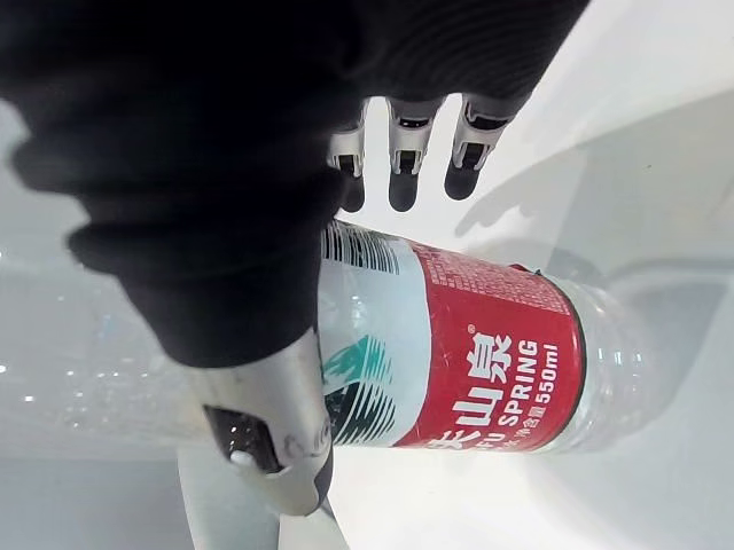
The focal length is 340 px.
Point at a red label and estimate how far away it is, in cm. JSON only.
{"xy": [506, 377], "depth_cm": 9.2}
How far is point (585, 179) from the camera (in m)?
0.143
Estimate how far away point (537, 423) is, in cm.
9.8
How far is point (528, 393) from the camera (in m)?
0.094
